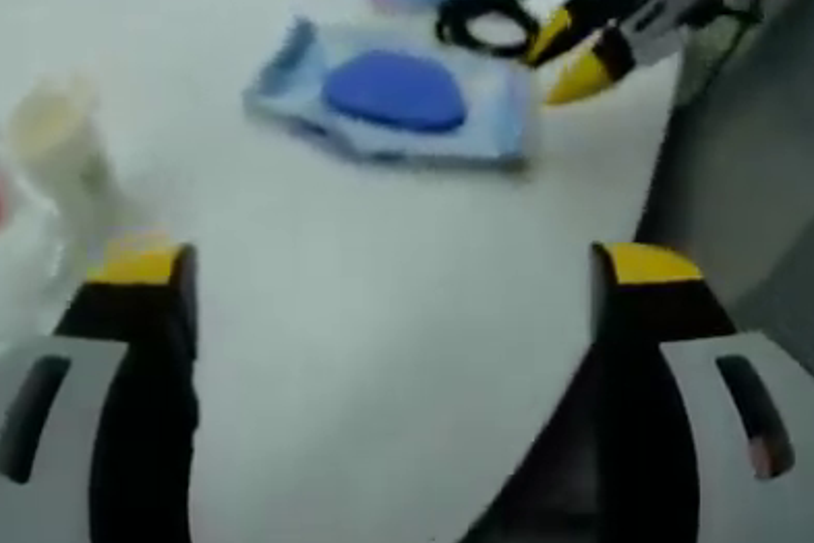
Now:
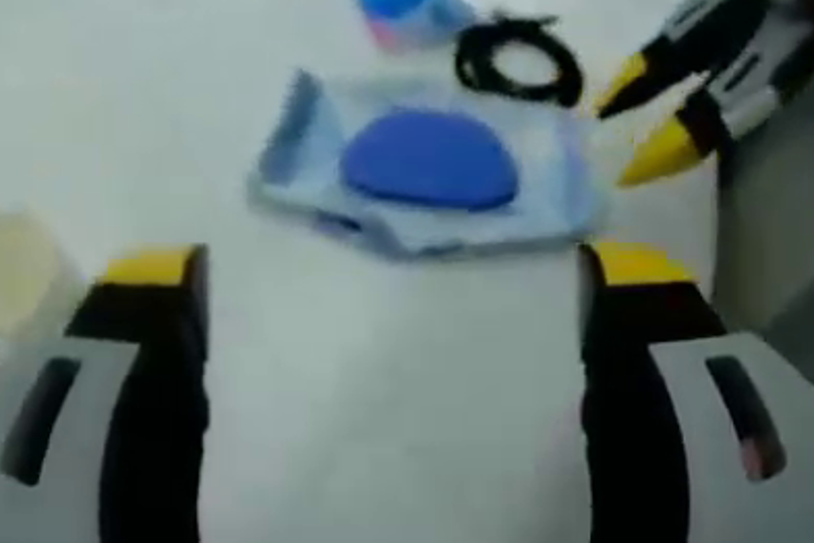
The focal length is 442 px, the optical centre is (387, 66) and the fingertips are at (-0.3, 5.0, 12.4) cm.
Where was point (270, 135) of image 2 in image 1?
[268, 61]
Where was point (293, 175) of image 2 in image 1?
[282, 91]
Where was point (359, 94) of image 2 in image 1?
[345, 38]
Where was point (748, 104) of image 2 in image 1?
[656, 41]
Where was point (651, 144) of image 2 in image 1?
[571, 72]
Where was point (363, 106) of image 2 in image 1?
[347, 47]
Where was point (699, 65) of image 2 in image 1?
[616, 14]
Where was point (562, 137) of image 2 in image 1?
[510, 83]
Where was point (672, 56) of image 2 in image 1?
[592, 7]
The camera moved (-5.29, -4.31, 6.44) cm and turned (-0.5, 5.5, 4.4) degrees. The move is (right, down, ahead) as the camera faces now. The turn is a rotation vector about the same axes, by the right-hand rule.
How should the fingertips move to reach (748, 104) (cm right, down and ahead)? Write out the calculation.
In image 1: (656, 41)
Lens distortion: too large to triangulate
Depth by eye: about 16.2 cm
Right of the camera: about 17.7 cm
Down from the camera: about 1.9 cm
From the fingertips = (right, down, depth) - fingertips = (17.7, 1.9, 16.2) - (-0.3, 5.0, 12.4) = (18.0, -3.1, 3.8) cm
Between the fingers? no
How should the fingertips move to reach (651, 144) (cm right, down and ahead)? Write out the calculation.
In image 1: (571, 72)
Lens distortion: too large to triangulate
Depth by eye: about 20.0 cm
Right of the camera: about 13.9 cm
Down from the camera: about 4.1 cm
From the fingertips = (right, down, depth) - fingertips = (13.9, 4.1, 20.0) - (-0.3, 5.0, 12.4) = (14.2, -0.9, 7.6) cm
Between the fingers? no
